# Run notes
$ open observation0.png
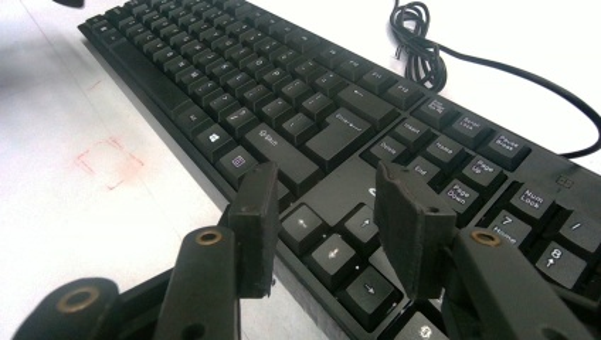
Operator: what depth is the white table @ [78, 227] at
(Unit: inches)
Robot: 6.4
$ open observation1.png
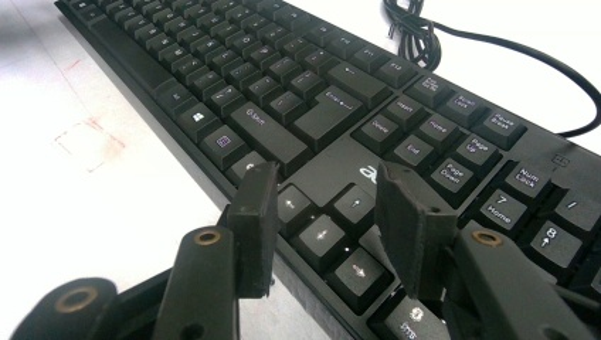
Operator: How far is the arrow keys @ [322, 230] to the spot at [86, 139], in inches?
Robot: 6.2
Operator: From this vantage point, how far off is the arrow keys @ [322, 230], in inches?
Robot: 4.7
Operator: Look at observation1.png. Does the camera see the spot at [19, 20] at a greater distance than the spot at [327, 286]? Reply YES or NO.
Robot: YES
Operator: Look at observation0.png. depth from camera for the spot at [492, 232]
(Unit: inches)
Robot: 2.7
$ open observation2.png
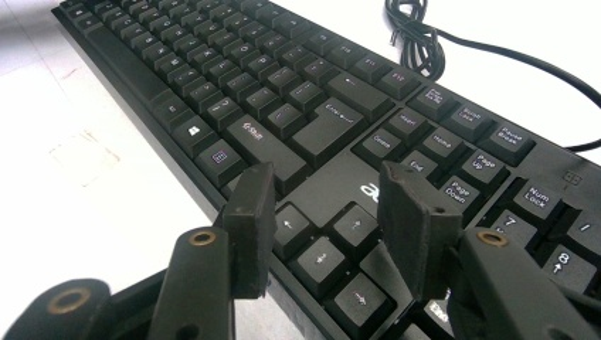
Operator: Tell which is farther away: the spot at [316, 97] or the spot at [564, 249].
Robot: spot at [316, 97]
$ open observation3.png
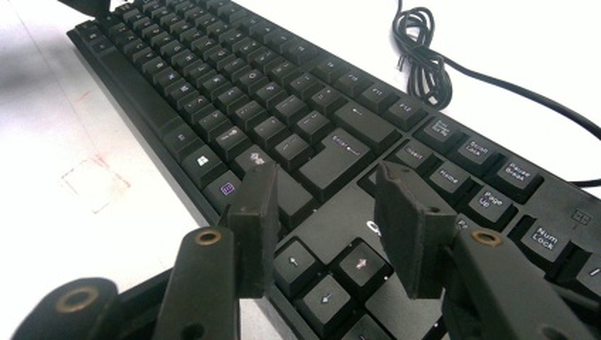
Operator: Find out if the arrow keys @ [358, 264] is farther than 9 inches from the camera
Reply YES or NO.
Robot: NO
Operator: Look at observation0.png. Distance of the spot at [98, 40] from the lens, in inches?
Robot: 10.3
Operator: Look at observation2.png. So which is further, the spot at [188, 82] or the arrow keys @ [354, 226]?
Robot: spot at [188, 82]
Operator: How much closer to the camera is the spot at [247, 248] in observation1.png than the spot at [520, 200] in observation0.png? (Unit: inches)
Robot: 2.1
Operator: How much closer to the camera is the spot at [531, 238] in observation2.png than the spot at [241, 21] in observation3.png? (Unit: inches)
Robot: 5.3
